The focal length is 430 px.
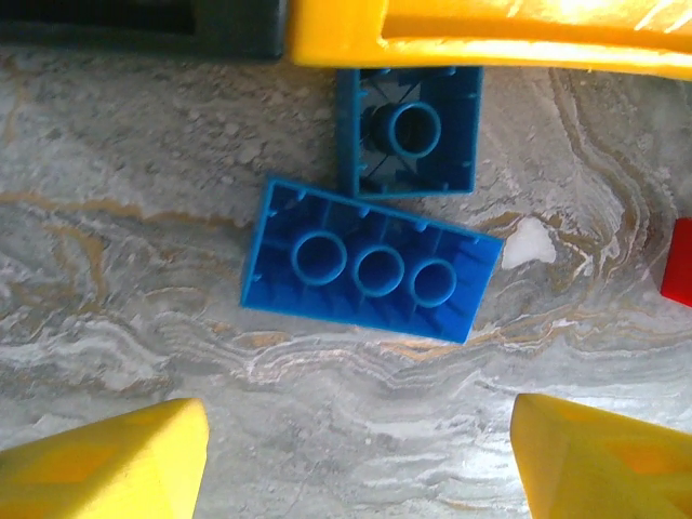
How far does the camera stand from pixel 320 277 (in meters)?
0.10

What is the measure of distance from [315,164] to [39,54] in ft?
0.23

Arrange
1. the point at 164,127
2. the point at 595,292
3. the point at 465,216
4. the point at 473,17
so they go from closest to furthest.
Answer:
the point at 473,17 → the point at 164,127 → the point at 465,216 → the point at 595,292

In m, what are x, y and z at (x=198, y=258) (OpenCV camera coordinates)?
(-0.043, 0.000, 0.119)

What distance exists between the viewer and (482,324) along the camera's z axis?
0.15 meters

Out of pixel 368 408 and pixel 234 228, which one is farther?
pixel 368 408

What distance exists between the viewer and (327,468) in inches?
5.99

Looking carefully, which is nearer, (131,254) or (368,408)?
(131,254)

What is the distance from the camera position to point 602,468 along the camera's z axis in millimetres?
60

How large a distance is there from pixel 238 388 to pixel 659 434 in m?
0.11

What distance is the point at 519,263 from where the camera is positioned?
0.15 metres

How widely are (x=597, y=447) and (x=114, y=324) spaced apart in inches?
4.65

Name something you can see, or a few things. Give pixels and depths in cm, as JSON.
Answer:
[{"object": "yellow bin", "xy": [487, 32], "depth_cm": 8.4}, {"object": "blue bricks", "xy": [368, 265], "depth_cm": 11.3}]

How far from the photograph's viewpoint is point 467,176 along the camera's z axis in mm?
108

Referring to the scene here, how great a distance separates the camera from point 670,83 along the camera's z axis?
140 mm

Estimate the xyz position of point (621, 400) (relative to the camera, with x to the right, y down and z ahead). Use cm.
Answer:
(11.6, 6.0, 18.1)

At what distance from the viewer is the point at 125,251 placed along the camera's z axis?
4.47 inches

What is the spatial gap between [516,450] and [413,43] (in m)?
0.09
